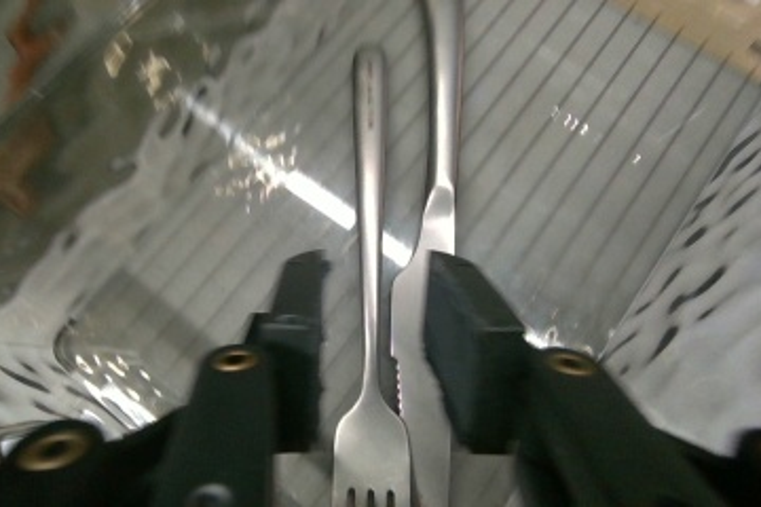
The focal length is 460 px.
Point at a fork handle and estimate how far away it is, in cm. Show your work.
Location: (368, 58)
Opposite edges: (368, 47), (377, 391)
Size in pixels = √((377 − 368)² + (391 − 47)²) = 344 px
Actual size ≈ 12.8 cm
Depth = focal length × actual size / size in pixels = 460 × 12.8 / 344 = 17.1 cm
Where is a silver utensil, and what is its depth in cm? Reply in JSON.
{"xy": [370, 453], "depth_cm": 14.4}
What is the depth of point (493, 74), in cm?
17.6
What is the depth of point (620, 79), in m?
0.177
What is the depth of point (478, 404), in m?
0.077
